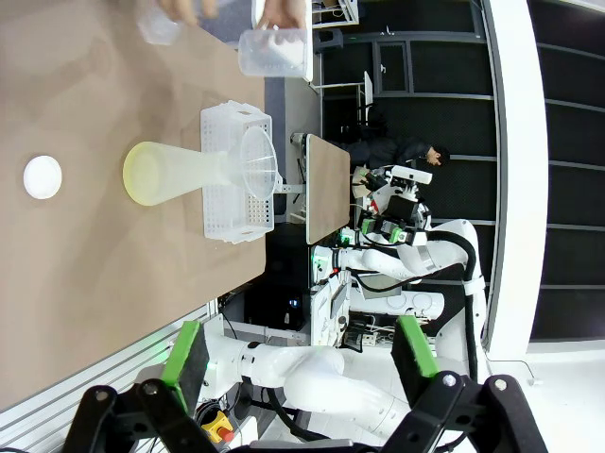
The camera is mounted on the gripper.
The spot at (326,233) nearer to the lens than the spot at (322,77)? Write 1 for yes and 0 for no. 1
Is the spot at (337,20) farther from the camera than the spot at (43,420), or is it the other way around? spot at (337,20)
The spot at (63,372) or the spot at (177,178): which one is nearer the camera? spot at (63,372)
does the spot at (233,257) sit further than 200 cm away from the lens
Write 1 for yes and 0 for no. 0
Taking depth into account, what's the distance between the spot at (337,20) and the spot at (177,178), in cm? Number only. 471.3
